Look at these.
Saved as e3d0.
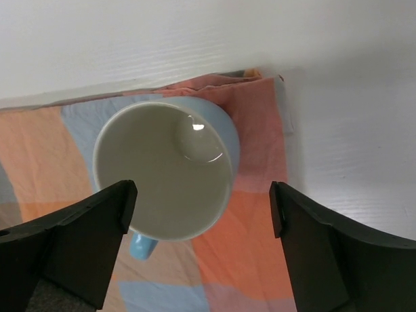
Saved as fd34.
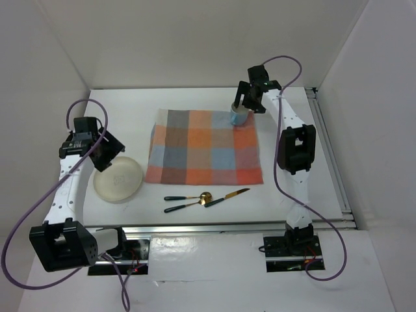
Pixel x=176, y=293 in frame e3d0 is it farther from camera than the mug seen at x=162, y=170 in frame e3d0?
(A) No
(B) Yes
B

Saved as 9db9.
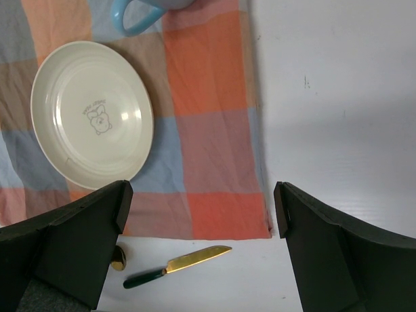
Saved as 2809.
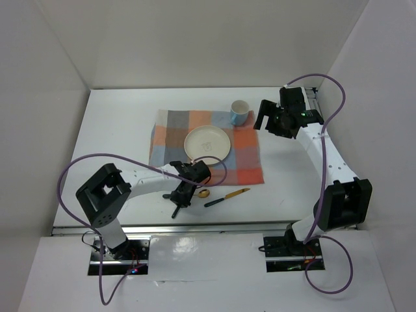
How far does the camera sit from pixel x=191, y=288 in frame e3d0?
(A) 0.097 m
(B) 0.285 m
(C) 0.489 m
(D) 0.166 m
B

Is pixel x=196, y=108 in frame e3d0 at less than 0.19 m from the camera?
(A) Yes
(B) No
A

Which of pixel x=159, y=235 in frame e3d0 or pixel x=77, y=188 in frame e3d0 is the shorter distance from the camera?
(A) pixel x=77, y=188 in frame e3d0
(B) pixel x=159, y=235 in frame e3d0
B

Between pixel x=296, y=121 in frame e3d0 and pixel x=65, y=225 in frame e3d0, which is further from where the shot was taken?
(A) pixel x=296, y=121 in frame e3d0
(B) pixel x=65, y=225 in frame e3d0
A

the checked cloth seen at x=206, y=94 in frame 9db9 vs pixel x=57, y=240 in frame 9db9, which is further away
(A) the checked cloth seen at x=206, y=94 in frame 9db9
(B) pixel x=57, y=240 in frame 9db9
A

